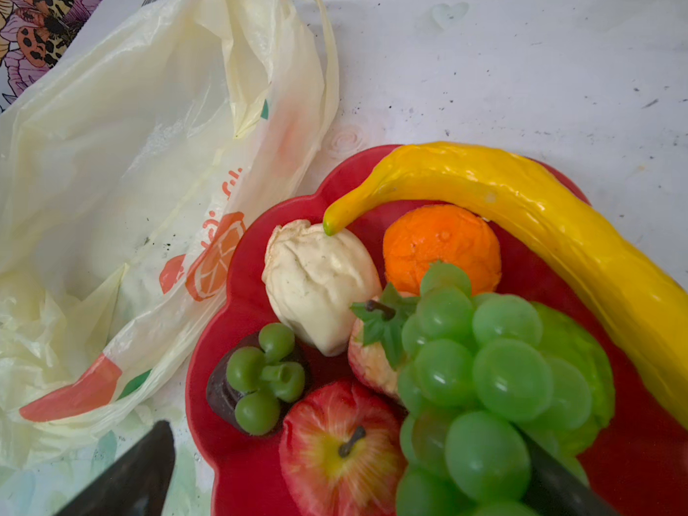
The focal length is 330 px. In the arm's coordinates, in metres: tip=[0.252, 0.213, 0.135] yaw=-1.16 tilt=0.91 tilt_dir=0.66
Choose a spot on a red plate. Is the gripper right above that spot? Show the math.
Red plate: at (235, 293)
Where the gripper would land: (371, 429)
Offset right in the picture: about -0.089 m
Offset up in the picture: about 0.073 m
Picture right, in the arm's axes = (cos(yaw), sin(yaw)) = (cos(-1.16), sin(-1.16)) = (0.399, -0.917)
Picture up, in the arm's axes = (-sin(yaw), cos(yaw)) = (0.917, 0.399)
Move = offset right * picture right + offset up * picture up = -0.089 * (0.399, -0.917) + 0.073 * (0.917, 0.399) = (0.031, 0.111) m
New position = tip + move = (0.252, 0.213) + (0.031, 0.111) = (0.283, 0.324) m
Length of the move = sqrt(0.031^2 + 0.111^2) = 0.115 m
Lined up (within 0.02 m)? 0.115 >= 0.02, so no
